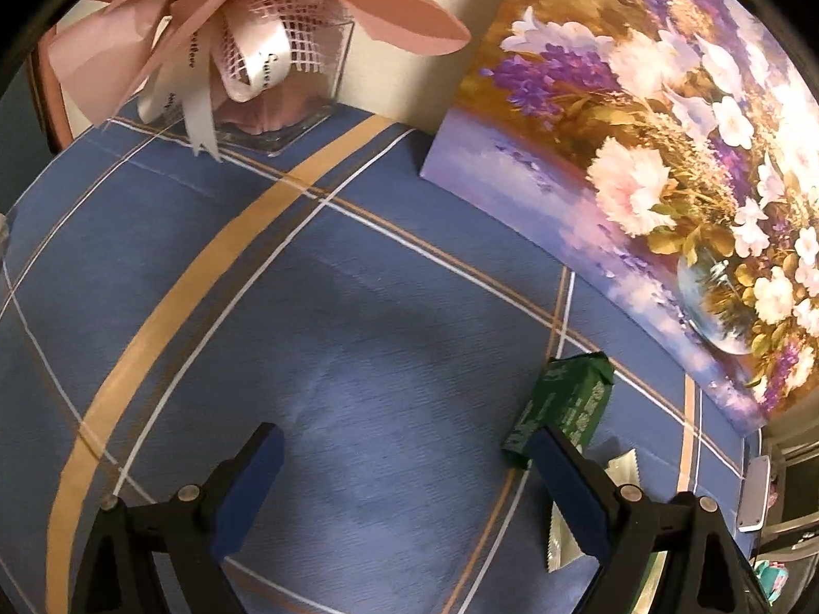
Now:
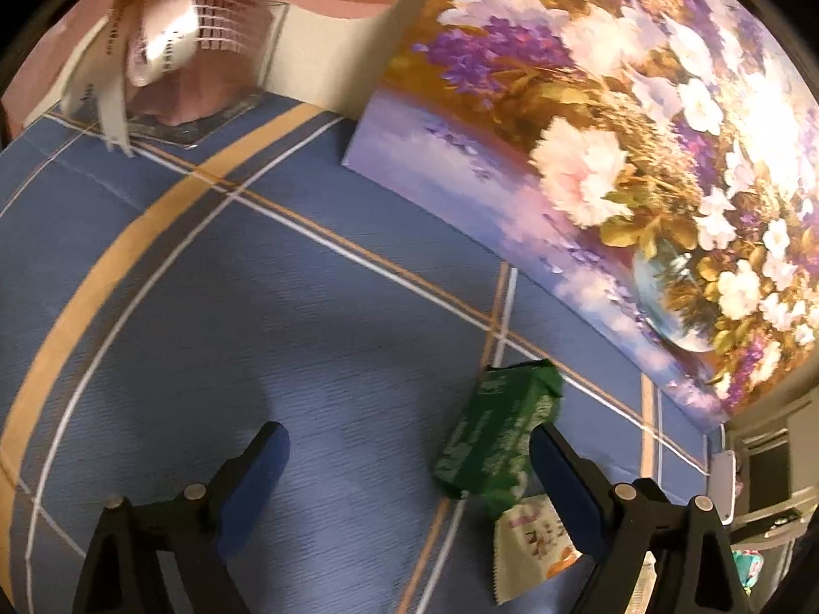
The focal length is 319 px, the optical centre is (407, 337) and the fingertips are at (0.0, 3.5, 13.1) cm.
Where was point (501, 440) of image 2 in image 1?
[563, 416]
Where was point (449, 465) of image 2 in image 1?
[518, 439]
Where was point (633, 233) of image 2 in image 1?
[676, 242]
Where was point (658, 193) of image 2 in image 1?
[698, 205]
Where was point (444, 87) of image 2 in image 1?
[510, 109]
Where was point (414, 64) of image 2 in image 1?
[482, 87]
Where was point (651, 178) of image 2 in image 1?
[691, 191]
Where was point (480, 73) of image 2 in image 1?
[541, 96]
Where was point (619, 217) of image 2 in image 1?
[664, 227]
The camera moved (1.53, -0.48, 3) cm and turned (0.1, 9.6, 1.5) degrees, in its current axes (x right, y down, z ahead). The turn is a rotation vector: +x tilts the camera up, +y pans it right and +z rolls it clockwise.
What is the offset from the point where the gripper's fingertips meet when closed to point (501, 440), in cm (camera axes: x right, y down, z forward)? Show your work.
Same point in image 1: (563, 416)
Lens distortion: too large to triangulate
Estimated depth ≈ 12.7 cm
Right of the camera ≈ 4.0 cm
Down from the camera ≈ 4.4 cm
From the fingertips = (right, down, depth) - fingertips = (4.0, 4.4, 12.7) - (0.0, 3.5, 13.1) = (4.0, 0.9, -0.4) cm
Between the fingers? maybe
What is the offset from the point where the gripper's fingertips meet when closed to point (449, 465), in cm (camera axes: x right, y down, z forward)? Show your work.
Same point in image 1: (518, 439)
Lens distortion: small
Without the rotation = (518, 439) rotated by (-0.1, -9.6, -1.5) degrees = (463, 433)
Parallax in y = 433 - 465 = -32 px
Pixels from centre = 433 - 337 = 96 px
Depth = (focal length * move down - pixels from centre * move ahead) / parallax = (319 * (-0.48) - 96 * 3) / (-32) = (-153.12 - 288) / (-32) = -441.12 / (-32) = 13.8 cm
Right of the camera ≈ 1.9 cm
Down from the camera ≈ 6.0 cm
From the fingertips = (right, down, depth) - fingertips = (1.9, 6.0, 13.8) - (0.0, 3.5, 13.1) = (1.9, 2.5, 0.7) cm
Between the fingers? no
